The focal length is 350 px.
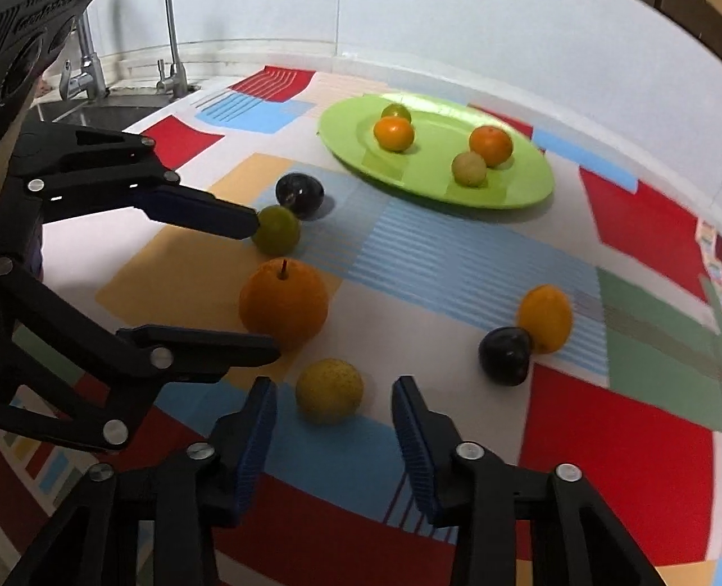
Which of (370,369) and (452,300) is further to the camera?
(452,300)

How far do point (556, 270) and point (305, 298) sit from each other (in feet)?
0.574

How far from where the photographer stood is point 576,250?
0.230 metres

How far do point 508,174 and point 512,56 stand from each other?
18.8cm

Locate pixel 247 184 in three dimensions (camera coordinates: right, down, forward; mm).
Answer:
(-82, -80, 236)

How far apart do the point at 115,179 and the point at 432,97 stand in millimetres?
349

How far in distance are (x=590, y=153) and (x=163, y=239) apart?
1.497 feet

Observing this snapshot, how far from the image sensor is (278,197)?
0.208 metres

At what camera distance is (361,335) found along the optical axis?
0.539 ft

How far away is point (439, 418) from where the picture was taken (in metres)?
0.094

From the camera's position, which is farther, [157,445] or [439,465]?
[157,445]

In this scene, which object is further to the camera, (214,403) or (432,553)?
(214,403)

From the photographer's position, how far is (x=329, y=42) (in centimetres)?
37.7

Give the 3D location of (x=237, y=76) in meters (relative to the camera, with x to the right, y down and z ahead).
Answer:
(-0.185, -0.340, 0.437)

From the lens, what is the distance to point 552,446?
134 millimetres

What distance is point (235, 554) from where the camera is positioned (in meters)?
0.095

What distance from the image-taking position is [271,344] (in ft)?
0.397
